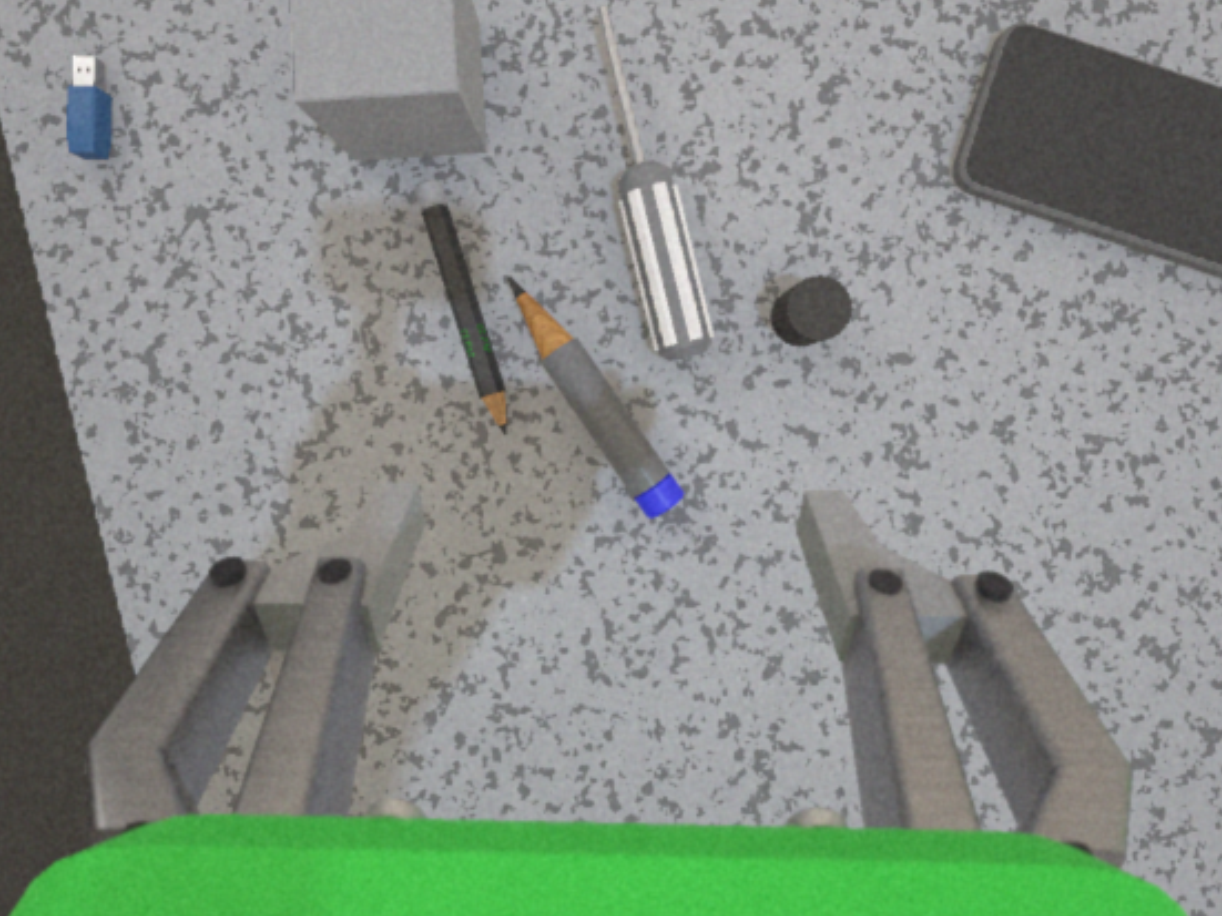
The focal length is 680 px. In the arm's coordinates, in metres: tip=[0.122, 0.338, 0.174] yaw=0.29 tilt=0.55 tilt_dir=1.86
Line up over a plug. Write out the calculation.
Plug: pixel (89, 109)
Spot straight below the gripper: (610, 455)
Error right in the picture ≈ -0.202 m
Error up in the picture ≈ 0.128 m
Picture right, in the arm's axes = (cos(yaw), sin(yaw)) = (cos(0.29), sin(0.29)) = (0.958, 0.286)
Picture up, in the arm's axes = (-sin(yaw), cos(yaw)) = (-0.286, 0.958)
Move = error right * picture right + error up * picture up = -0.202 * (0.958, 0.286) + 0.128 * (-0.286, 0.958) = (-0.230, 0.065) m
New position = tip + move = (0.122, 0.338) + (-0.230, 0.065) = (-0.108, 0.403) m
Length of the move = sqrt((-0.230)^2 + 0.065^2) = 0.239 m
Lined up to begin with (within 0.02 m)? 0.239 >= 0.02, so no
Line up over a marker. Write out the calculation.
Marker: pixel (599, 409)
Spot straight below the gripper: (610, 455)
Error right in the picture ≈ -0.004 m
Error up in the picture ≈ 0.017 m
Picture right, in the arm's axes = (cos(yaw), sin(yaw)) = (cos(0.29), sin(0.29)) = (0.958, 0.286)
Picture up, in the arm's axes = (-sin(yaw), cos(yaw)) = (-0.286, 0.958)
Move = error right * picture right + error up * picture up = -0.004 * (0.958, 0.286) + 0.017 * (-0.286, 0.958) = (-0.009, 0.015) m
New position = tip + move = (0.122, 0.338) + (-0.009, 0.015) = (0.113, 0.353) m
Length of the move = sqrt((-0.009)^2 + 0.015^2) = 0.017 m
Lined up to begin with (within 0.02 m)? 0.017 < 0.02, so yes
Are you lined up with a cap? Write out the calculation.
Cap: pixel (810, 311)
Spot straight below the gripper: (610, 455)
Error right in the picture ≈ 0.071 m
Error up in the picture ≈ 0.053 m
Picture right, in the arm's axes = (cos(yaw), sin(yaw)) = (cos(0.29), sin(0.29)) = (0.958, 0.286)
Picture up, in the arm's axes = (-sin(yaw), cos(yaw)) = (-0.286, 0.958)
Move = error right * picture right + error up * picture up = 0.071 * (0.958, 0.286) + 0.053 * (-0.286, 0.958) = (0.053, 0.071) m
New position = tip + move = (0.122, 0.338) + (0.053, 0.071) = (0.175, 0.409) m
Length of the move = sqrt(0.053^2 + 0.071^2) = 0.089 m
Lined up (within 0.02 m)? 0.089 >= 0.02, so no
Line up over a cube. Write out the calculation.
Cube: pixel (387, 45)
Spot straight below the gripper: (610, 455)
Error right in the picture ≈ -0.074 m
Error up in the picture ≈ 0.132 m
Picture right, in the arm's axes = (cos(yaw), sin(yaw)) = (cos(0.29), sin(0.29)) = (0.958, 0.286)
Picture up, in the arm's axes = (-sin(yaw), cos(yaw)) = (-0.286, 0.958)
Move = error right * picture right + error up * picture up = -0.074 * (0.958, 0.286) + 0.132 * (-0.286, 0.958) = (-0.109, 0.105) m
New position = tip + move = (0.122, 0.338) + (-0.109, 0.105) = (0.013, 0.443) m
Length of the move = sqrt((-0.109)^2 + 0.105^2) = 0.151 m
Lined up to begin with (within 0.02 m)? 0.151 >= 0.02, so no
